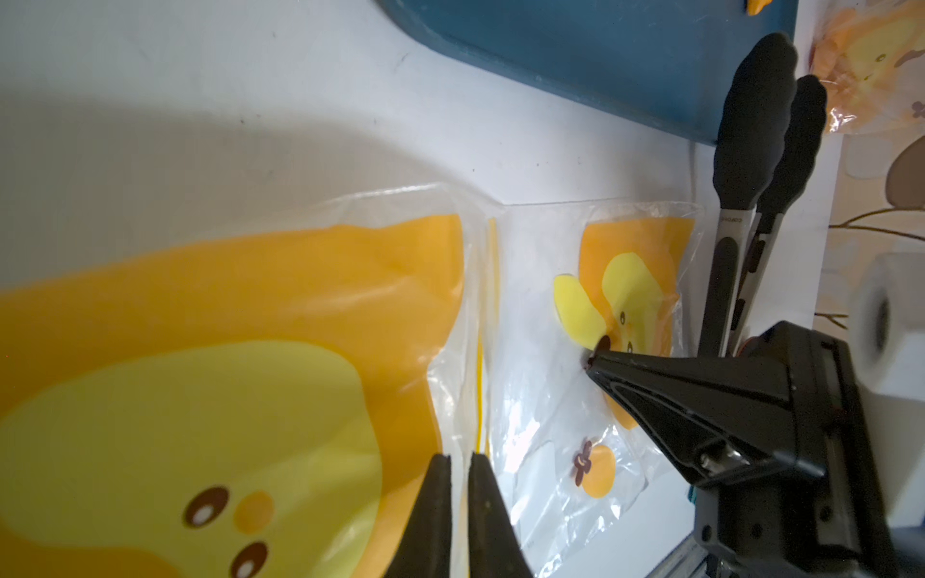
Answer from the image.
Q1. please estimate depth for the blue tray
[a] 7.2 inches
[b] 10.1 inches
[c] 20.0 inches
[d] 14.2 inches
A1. a

